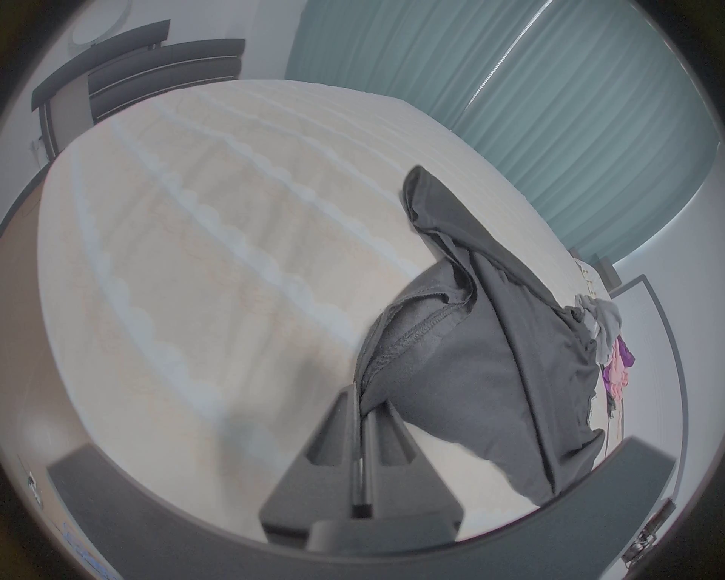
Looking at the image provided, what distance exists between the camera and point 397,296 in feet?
0.478

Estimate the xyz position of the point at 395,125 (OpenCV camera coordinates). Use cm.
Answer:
(8.2, -40.4, 39.1)

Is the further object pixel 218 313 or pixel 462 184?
pixel 462 184

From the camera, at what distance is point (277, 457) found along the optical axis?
71 mm

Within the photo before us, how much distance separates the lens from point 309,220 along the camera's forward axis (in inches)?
5.70

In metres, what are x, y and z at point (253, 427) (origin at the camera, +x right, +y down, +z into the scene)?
(-0.053, 0.066, 0.075)

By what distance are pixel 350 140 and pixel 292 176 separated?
147mm

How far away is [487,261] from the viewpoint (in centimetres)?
20.3

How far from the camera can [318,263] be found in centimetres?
13.1

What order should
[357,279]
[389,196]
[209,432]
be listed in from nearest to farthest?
[209,432] < [357,279] < [389,196]

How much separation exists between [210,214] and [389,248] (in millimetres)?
143

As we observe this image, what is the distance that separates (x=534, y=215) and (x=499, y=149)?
65.7cm

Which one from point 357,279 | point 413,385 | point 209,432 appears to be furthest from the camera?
point 357,279

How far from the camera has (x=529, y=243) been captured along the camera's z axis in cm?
38.5

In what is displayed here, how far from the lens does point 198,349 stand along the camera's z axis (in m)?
0.080

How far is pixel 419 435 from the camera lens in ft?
0.341

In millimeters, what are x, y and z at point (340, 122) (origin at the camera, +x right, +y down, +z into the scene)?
(-38, -286, 270)

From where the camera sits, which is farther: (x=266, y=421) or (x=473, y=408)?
(x=473, y=408)

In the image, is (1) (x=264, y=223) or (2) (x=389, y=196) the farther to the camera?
(2) (x=389, y=196)

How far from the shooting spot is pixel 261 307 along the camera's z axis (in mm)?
103

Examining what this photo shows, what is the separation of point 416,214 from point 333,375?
168mm

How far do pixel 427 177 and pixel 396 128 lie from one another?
312 mm

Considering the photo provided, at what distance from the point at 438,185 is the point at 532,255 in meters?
0.350
